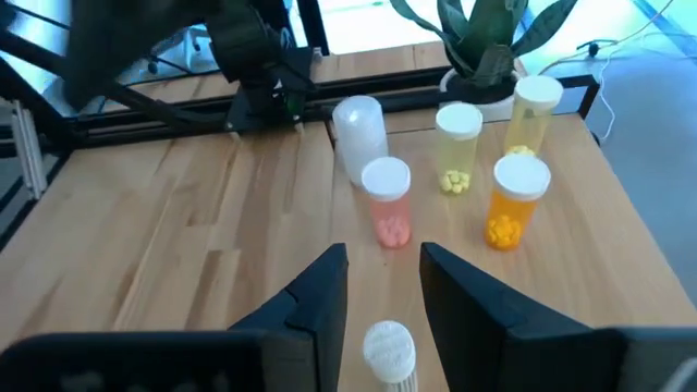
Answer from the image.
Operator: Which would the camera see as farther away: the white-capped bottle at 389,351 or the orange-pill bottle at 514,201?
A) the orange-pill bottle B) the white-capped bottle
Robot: A
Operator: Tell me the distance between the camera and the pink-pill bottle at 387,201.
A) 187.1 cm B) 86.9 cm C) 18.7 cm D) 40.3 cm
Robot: C
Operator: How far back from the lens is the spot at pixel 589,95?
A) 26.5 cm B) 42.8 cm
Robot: A
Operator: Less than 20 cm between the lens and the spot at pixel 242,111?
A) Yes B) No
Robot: B
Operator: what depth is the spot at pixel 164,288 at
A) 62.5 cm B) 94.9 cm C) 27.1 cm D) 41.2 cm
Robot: D
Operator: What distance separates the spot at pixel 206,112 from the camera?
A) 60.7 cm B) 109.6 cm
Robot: A
